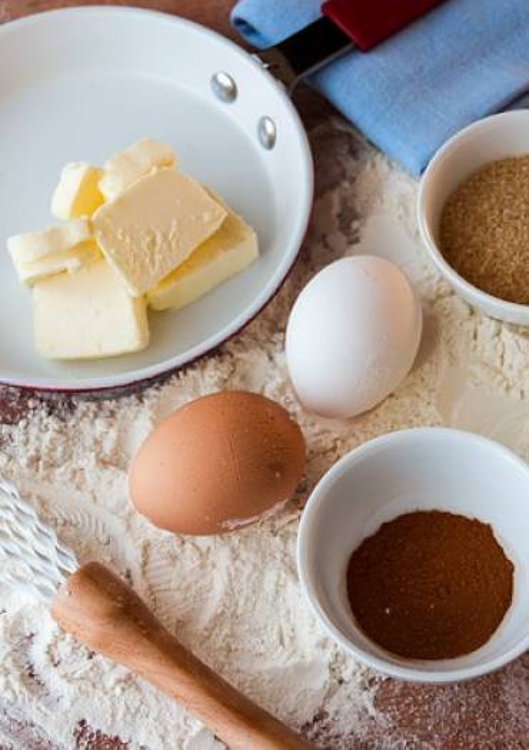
For a two-finger grasp, how wide is the brown egg near (218, 465)? -> Just about 4.1 cm.
Jaw opening for the butter cube near (155, 227)? -> Somewhere near 4.2 cm.
Quick check: width of the white egg near (352, 336)? -> I'd put it at 4.2 cm.
How wide is the ground cinnamon from the gripper's point of view? -> It measures about 5.1 cm.
Can you tell how far the white egg near (352, 336) is from the camera? -> I'd estimate 56.0 cm.
Please estimate how far the ground cinnamon near (431, 585) lies from the butter cube near (155, 227). -> roughly 16.2 cm
